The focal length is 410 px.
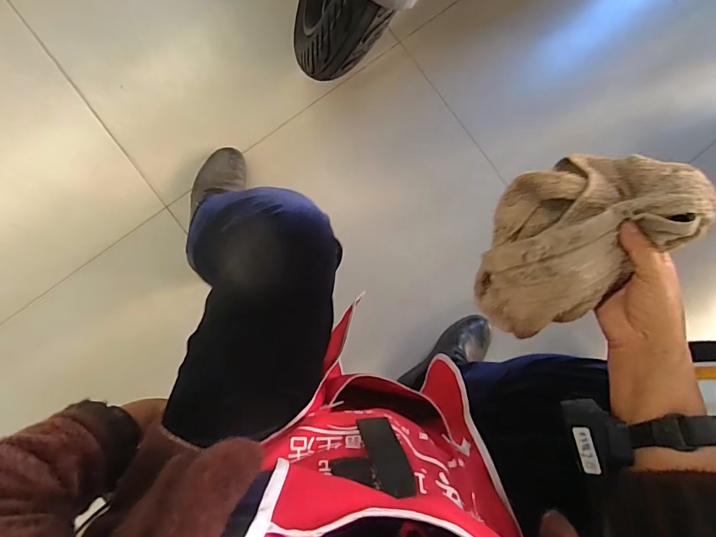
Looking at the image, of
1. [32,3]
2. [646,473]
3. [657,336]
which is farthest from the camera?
[32,3]

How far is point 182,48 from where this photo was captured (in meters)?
0.80

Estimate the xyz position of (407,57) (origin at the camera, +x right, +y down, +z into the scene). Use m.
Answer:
(0.105, -0.461, 0.903)

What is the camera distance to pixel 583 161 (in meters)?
0.44

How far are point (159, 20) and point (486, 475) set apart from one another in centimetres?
96.3

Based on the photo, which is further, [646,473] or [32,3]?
[32,3]

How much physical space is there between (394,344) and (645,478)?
0.58m

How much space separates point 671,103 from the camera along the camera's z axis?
966 mm

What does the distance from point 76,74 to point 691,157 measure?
132.3 centimetres

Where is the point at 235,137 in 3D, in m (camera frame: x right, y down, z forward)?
(-0.249, -0.266, 0.807)

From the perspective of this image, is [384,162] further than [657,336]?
Yes

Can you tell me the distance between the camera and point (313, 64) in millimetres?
660

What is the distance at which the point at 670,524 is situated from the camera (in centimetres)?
32.3

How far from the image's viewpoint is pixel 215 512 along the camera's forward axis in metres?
0.19

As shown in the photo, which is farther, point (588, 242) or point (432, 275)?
point (432, 275)

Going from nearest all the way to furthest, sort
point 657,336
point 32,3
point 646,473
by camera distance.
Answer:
point 646,473 → point 657,336 → point 32,3

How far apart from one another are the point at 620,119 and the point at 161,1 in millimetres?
1048

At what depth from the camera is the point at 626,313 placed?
39.8cm

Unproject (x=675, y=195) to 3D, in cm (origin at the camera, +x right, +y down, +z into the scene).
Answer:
(26.6, -6.2, 36.7)

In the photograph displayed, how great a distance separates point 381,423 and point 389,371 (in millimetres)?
510

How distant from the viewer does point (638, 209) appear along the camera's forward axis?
382 mm

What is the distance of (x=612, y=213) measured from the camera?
38.6 cm

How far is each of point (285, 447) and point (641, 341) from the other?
333mm
